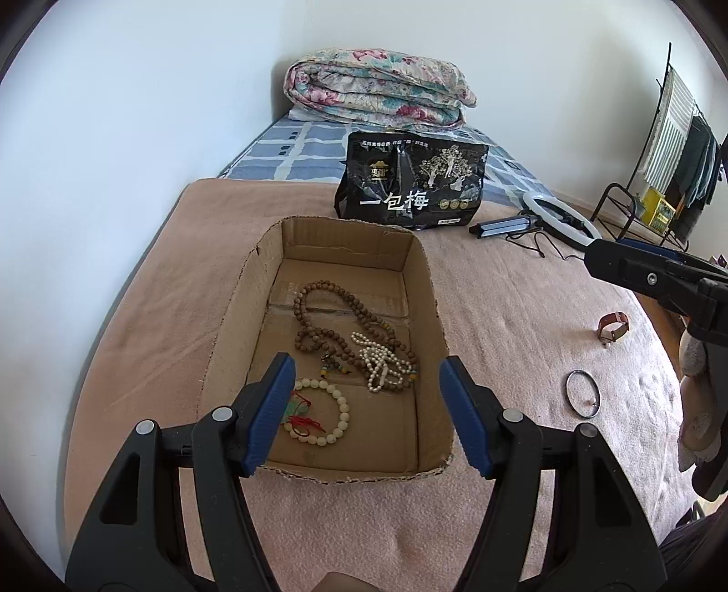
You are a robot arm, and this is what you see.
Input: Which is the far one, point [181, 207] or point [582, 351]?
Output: point [181, 207]
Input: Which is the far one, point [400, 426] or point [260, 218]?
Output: point [260, 218]
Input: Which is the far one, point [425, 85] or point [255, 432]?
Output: point [425, 85]
